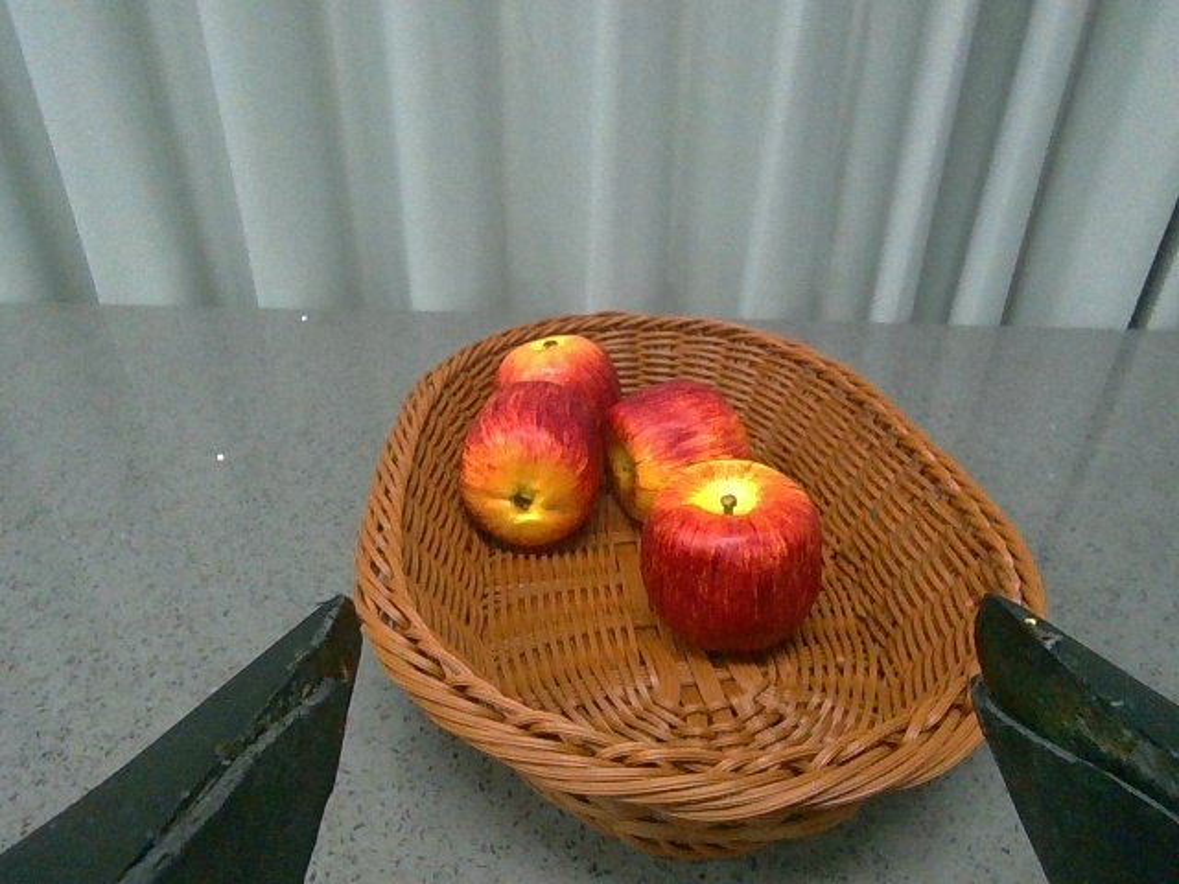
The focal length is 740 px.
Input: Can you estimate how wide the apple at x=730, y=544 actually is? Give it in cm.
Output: roughly 6.4 cm
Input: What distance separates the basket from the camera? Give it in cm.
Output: roughly 18.0 cm
